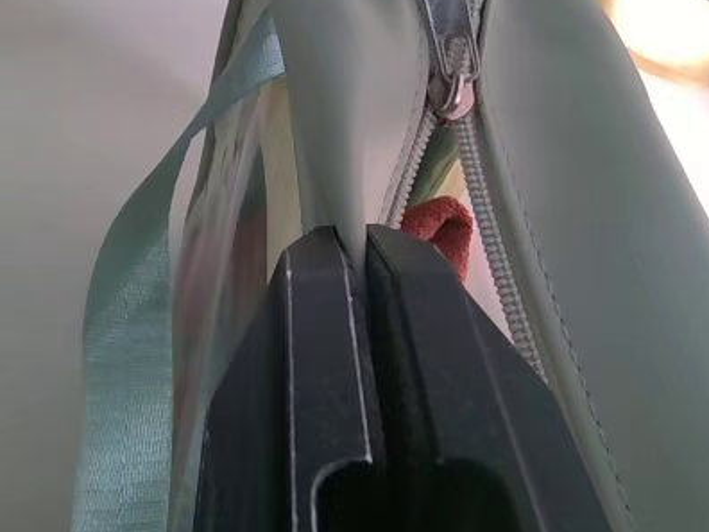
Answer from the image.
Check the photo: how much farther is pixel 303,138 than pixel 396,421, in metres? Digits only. 0.033
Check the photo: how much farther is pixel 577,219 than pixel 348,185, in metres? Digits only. 0.021
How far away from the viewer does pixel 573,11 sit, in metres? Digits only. 0.137
